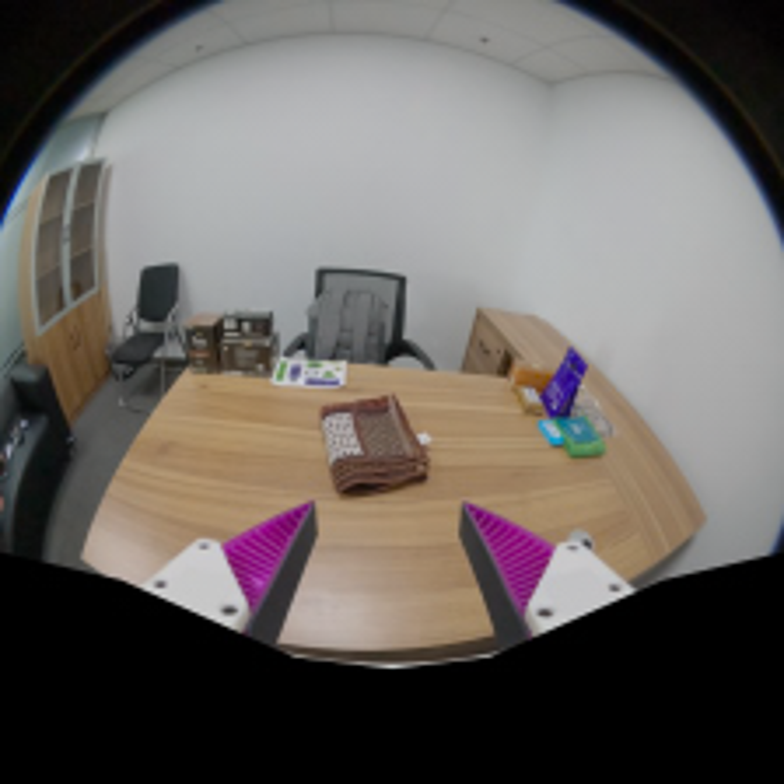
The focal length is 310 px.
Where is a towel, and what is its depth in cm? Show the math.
Pixel: (372, 446)
Edge pixels: (327, 453), (413, 436)
Size in the image = sqrt((413 - 327)**2 + (453 - 436)**2) = 88 px
Physical size ~ 16.7 cm
Depth = focal length * physical size / size in the image = 310 * 16.7 / 88 = 58.8 cm
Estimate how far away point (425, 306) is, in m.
1.923
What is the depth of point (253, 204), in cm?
140.9
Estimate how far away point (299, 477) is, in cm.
51.9
